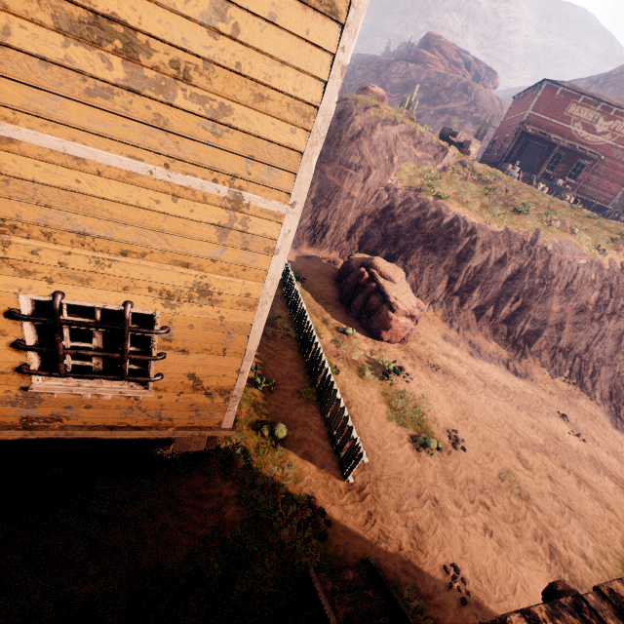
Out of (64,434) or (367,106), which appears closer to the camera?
(64,434)

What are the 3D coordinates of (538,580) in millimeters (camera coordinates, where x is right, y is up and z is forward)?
(4496, -5327, 6188)

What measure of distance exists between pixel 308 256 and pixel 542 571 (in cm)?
1400

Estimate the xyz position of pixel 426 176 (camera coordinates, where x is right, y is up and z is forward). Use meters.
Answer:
(7.13, 8.41, 19.42)

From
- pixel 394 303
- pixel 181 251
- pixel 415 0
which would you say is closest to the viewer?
pixel 181 251

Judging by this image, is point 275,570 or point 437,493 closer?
point 275,570

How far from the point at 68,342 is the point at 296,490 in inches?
185

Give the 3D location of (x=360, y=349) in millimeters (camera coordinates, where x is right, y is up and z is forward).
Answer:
(1682, -1308, 10875)

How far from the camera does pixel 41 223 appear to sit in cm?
310

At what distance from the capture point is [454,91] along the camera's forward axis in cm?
5138

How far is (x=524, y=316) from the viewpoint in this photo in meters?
15.0

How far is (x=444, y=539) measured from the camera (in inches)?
247

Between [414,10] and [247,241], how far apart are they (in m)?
108

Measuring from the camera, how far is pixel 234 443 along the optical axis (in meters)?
6.43

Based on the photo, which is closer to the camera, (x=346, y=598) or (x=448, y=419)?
(x=346, y=598)

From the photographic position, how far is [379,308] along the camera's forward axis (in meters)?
12.0

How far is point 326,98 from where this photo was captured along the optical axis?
9.92ft

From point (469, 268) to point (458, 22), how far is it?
98283 mm

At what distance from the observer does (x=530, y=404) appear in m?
11.8

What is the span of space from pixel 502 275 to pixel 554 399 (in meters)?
5.97

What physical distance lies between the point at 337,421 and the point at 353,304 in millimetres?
6274

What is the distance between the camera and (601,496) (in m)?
8.84

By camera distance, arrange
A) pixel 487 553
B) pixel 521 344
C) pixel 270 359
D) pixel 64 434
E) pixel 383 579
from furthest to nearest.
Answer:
pixel 521 344 → pixel 270 359 → pixel 487 553 → pixel 383 579 → pixel 64 434
